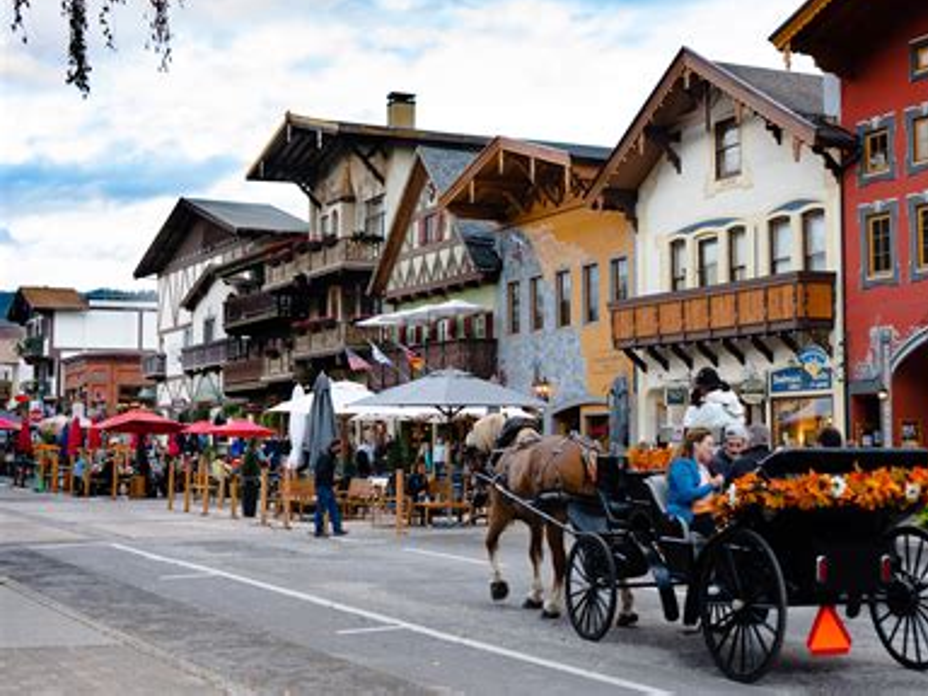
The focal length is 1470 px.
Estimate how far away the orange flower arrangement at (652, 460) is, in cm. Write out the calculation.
Edges: (626, 457), (672, 458)
Real size ≈ 39.8 cm
Size in the image = √((672 - 626)² + (458 - 457)²) = 46 px
Distance = focal length · real size / size in the image = 1470 · 39.8 / 46 = 1271.9 cm
